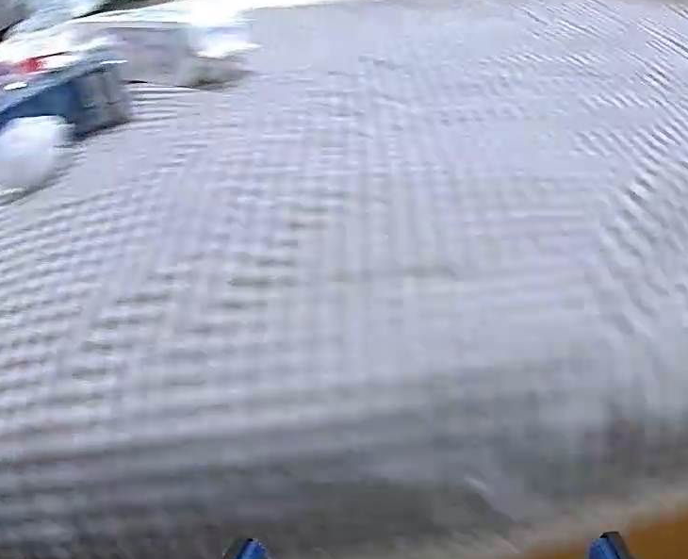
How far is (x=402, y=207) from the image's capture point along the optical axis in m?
0.325

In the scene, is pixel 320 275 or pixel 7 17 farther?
pixel 7 17

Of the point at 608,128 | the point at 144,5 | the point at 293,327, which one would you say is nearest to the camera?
the point at 293,327

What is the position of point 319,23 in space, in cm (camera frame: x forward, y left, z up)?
(69.2, 3.9, 32.8)

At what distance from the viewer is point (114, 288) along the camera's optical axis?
30.2cm

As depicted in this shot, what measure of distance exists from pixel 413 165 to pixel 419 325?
14.6 cm

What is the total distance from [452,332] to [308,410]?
2.78 inches

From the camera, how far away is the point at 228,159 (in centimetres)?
40.1

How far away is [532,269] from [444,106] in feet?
0.688

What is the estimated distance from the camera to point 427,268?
0.282 metres

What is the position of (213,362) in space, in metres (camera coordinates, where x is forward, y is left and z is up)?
(0.251, 0.058, -0.035)

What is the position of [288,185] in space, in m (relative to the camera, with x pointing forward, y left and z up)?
(0.359, 0.035, 0.059)

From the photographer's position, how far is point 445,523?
231 mm

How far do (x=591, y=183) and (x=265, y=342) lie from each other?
218 millimetres

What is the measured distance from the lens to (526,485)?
225 mm

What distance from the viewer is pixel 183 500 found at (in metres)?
0.225

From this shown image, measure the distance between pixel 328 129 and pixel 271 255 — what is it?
0.517ft

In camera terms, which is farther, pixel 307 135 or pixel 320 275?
pixel 307 135

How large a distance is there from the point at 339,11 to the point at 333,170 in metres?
0.461

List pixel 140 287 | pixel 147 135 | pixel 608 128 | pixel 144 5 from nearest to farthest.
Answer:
pixel 140 287 < pixel 608 128 < pixel 147 135 < pixel 144 5

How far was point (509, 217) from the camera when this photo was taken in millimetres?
309

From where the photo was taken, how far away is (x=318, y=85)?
50.5 cm

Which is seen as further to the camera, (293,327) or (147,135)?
(147,135)
